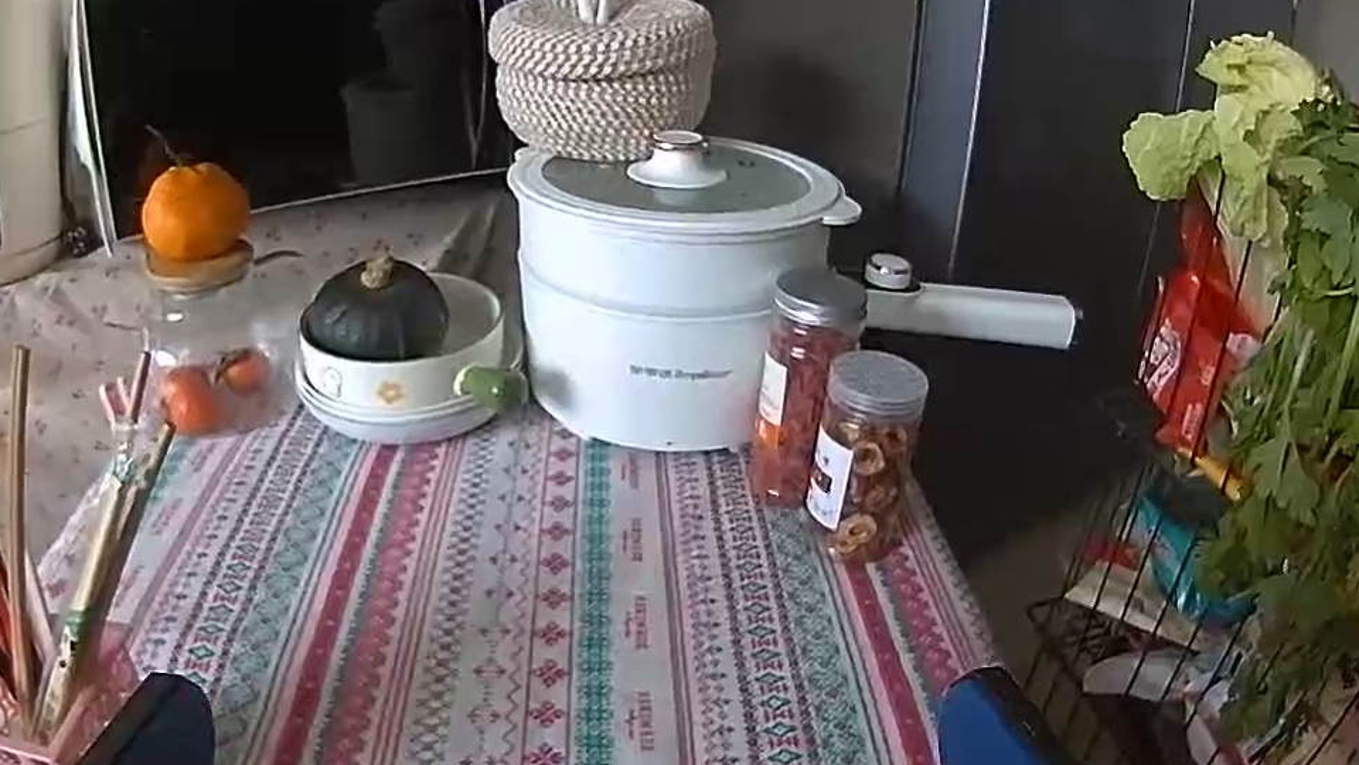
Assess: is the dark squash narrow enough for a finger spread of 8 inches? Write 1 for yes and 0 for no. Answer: 1
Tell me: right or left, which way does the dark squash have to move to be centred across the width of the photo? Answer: right
